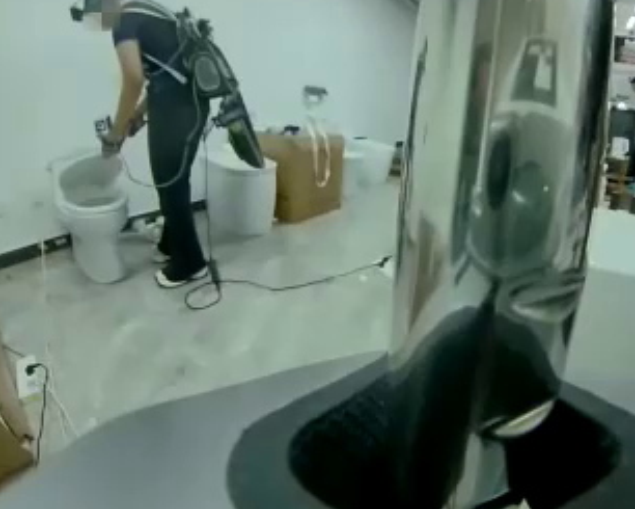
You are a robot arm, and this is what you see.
The picture puts the spot at pixel [266, 223] at a depth of 227cm.
The camera sees the spot at pixel [349, 140] at a depth of 337cm.
In camera coordinates, the spot at pixel [368, 94] has a depth of 360cm.
The range from the camera to the spot at pixel [330, 156] is 248cm.
